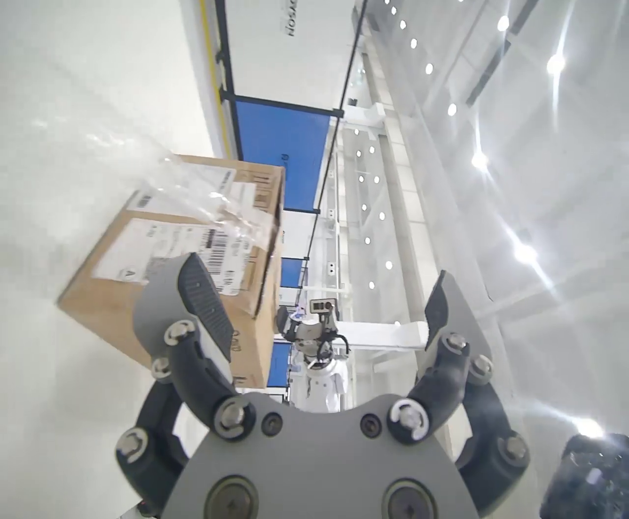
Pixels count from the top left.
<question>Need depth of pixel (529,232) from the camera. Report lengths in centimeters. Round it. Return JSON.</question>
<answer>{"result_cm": 403}</answer>
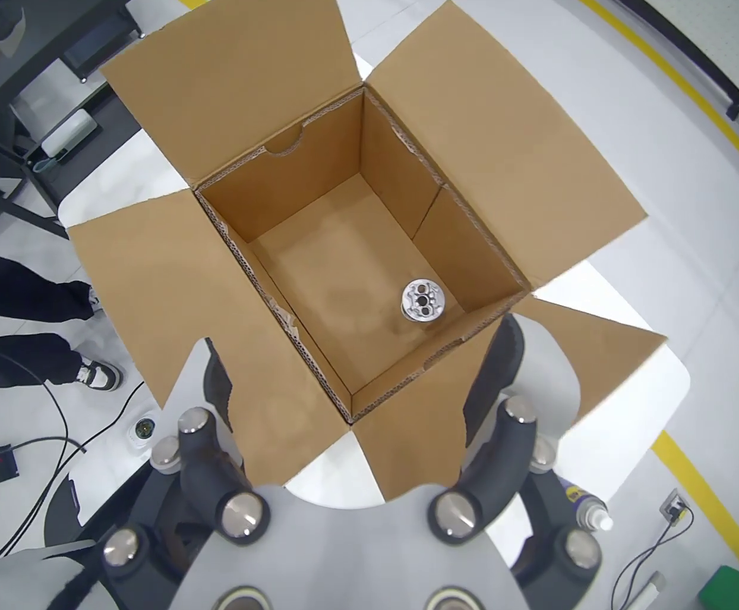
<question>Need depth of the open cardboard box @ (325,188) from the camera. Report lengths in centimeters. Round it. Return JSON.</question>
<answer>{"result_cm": 45}</answer>
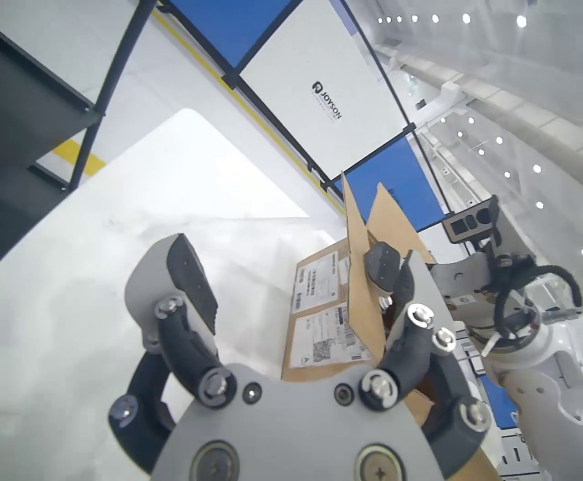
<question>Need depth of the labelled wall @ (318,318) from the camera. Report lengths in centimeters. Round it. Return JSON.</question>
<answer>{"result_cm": 32}</answer>
